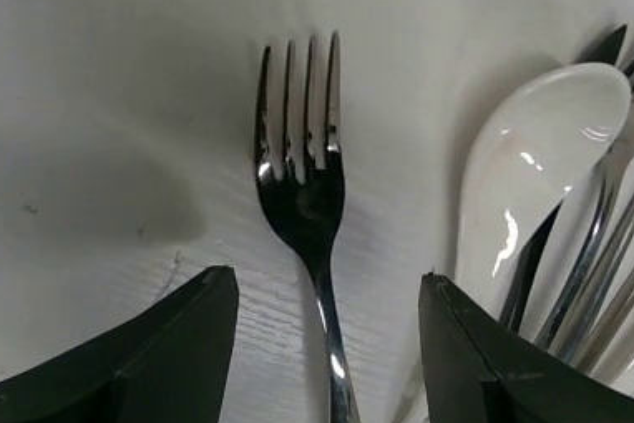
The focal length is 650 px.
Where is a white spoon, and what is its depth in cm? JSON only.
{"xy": [541, 140], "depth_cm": 17.0}
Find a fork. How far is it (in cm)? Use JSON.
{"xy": [302, 204], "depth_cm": 16.4}
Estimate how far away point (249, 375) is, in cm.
17.9
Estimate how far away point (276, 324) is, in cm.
17.6
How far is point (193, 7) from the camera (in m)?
0.136
